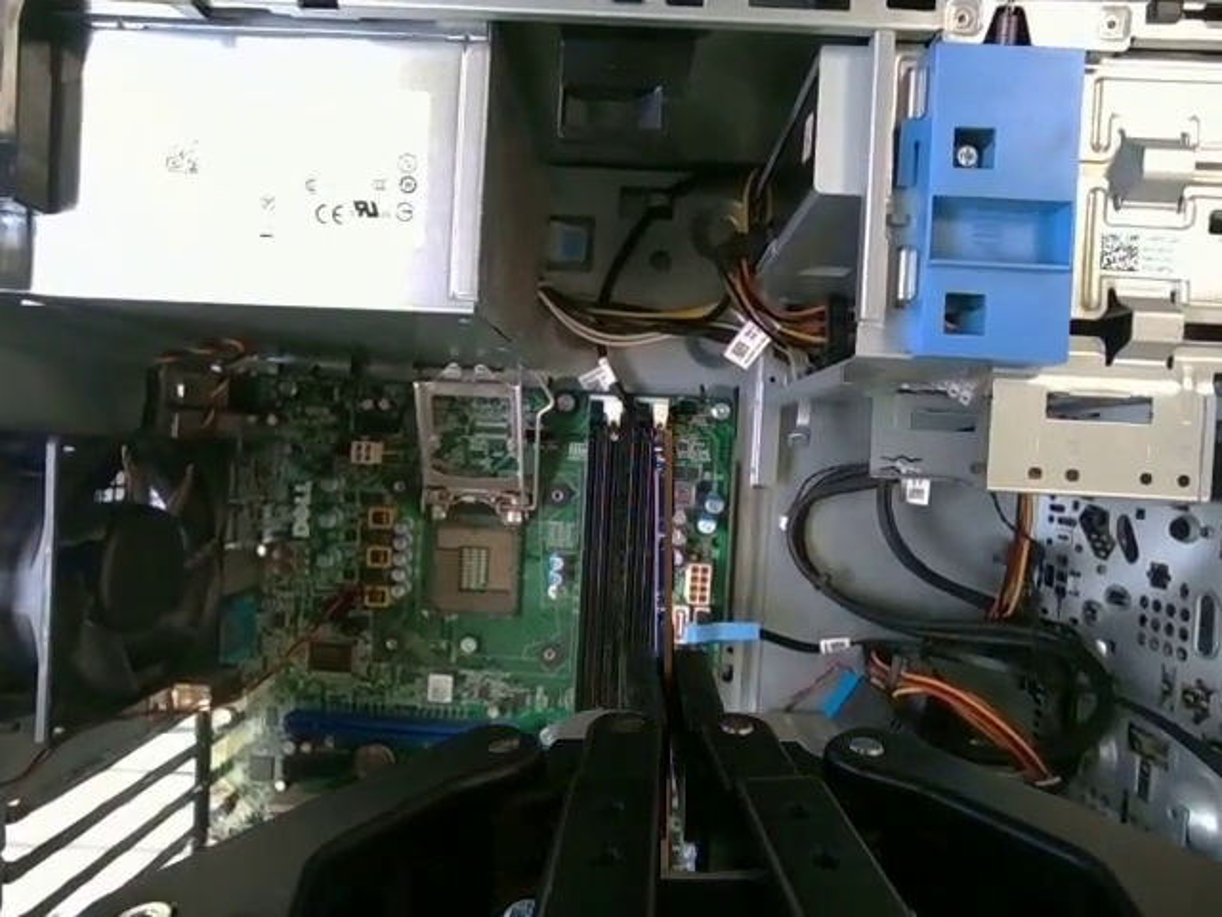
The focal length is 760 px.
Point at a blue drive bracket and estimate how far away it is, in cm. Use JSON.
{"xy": [986, 167], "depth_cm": 19.6}
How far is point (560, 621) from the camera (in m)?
0.353
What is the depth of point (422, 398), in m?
0.331
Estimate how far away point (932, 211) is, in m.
0.198
